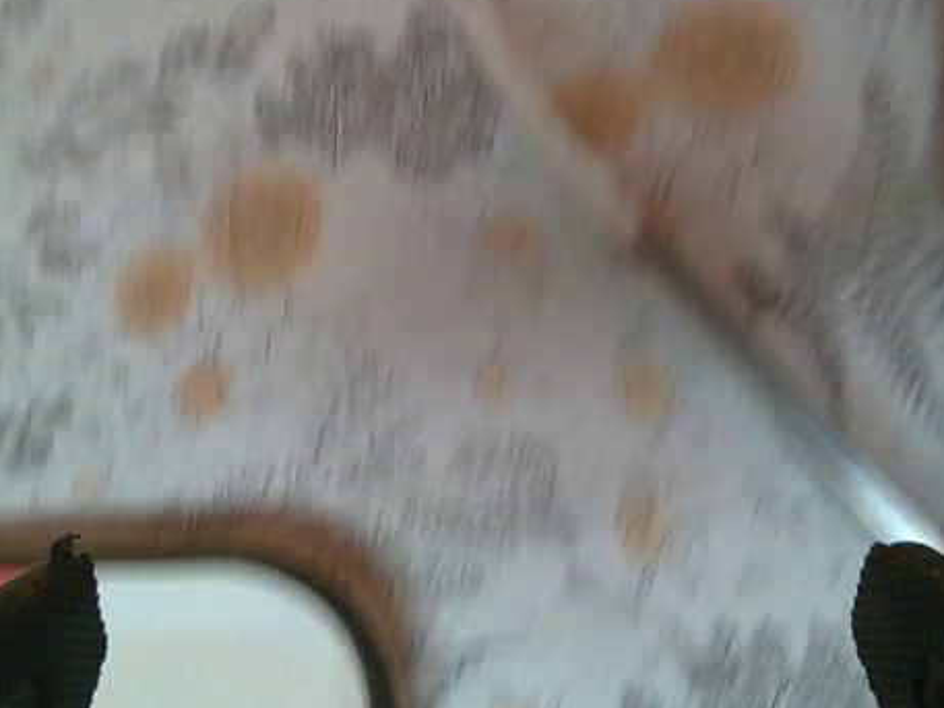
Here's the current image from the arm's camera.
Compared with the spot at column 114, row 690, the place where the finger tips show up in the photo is higher.
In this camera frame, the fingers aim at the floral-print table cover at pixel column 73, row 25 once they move up.
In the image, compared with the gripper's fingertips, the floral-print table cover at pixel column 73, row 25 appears higher.
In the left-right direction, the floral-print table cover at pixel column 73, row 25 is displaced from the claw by 14.3 cm to the left.
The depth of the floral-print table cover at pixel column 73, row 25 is 28.6 cm.
